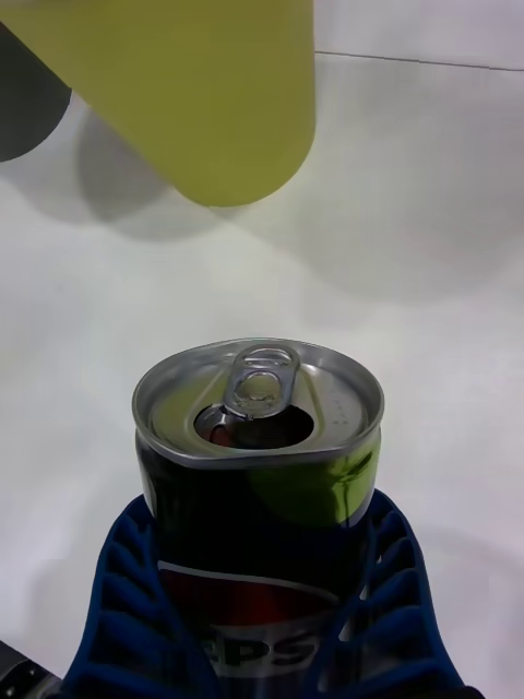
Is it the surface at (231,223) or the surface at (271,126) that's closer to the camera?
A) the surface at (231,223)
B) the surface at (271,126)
B
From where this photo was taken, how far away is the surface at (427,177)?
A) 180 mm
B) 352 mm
B
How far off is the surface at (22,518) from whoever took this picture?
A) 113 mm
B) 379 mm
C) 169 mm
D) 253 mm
B
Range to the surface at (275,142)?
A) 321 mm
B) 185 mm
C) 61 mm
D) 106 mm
A
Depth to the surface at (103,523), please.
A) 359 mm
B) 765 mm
A
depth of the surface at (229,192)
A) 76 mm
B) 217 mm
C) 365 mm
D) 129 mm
C
